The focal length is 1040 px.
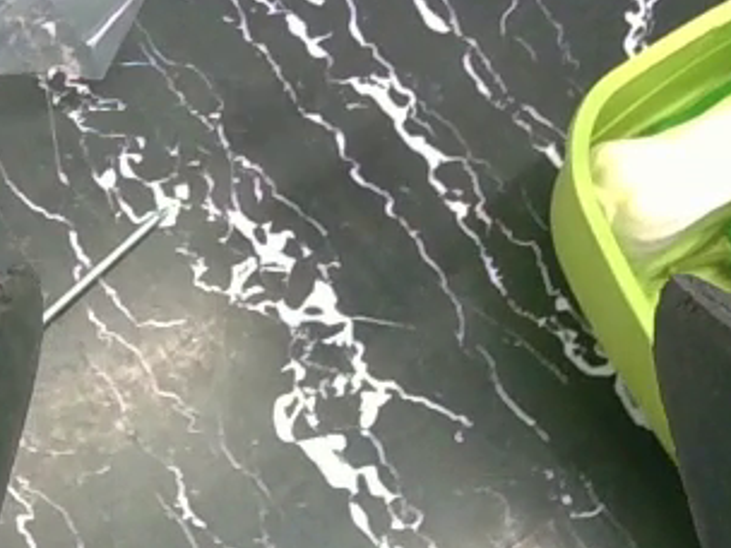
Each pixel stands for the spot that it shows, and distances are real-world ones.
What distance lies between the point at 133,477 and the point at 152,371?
0.045 meters

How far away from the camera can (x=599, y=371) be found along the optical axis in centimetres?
51.6

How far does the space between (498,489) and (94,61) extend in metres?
0.273

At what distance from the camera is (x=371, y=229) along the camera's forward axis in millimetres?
502

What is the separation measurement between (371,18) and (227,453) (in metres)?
0.235

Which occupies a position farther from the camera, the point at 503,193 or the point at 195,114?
the point at 503,193

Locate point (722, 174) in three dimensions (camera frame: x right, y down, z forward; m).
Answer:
(0.174, -0.049, 0.504)

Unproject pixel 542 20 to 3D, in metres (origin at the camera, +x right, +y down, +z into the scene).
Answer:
(0.098, -0.141, 0.569)

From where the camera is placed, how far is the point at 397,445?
476mm

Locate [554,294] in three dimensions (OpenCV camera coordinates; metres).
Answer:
(0.093, 0.009, 0.520)

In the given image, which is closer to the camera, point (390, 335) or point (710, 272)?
point (390, 335)

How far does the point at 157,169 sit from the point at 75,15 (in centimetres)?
8.8

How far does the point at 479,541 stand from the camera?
18.65 inches

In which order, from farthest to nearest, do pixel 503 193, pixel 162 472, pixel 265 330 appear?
1. pixel 503 193
2. pixel 265 330
3. pixel 162 472

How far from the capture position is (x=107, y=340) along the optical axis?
0.452 metres

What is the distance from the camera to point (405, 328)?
19.40 inches

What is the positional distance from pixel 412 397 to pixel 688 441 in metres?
0.350

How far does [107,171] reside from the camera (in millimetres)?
473

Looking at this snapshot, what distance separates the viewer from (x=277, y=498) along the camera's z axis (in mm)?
454

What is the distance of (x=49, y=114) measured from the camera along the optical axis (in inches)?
18.63

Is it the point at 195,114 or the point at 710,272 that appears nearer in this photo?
the point at 195,114

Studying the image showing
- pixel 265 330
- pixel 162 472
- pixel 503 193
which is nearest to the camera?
pixel 162 472
